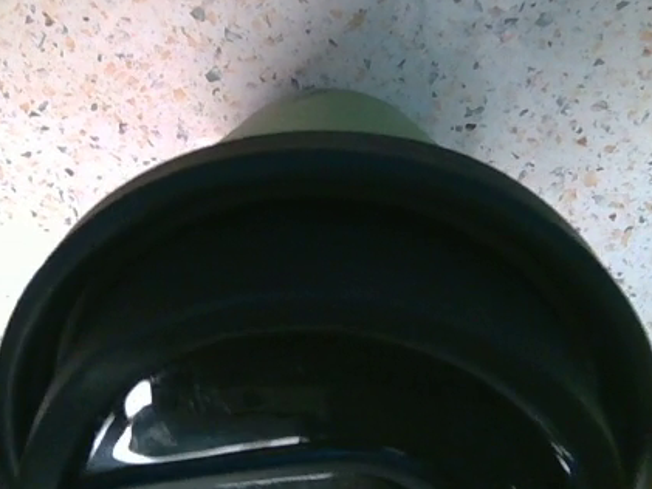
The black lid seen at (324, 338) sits 62 mm from the camera.
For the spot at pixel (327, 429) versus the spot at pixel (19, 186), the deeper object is the spot at pixel (19, 186).
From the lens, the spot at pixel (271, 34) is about 163 mm away.
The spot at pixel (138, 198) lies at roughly 67 mm from the camera.
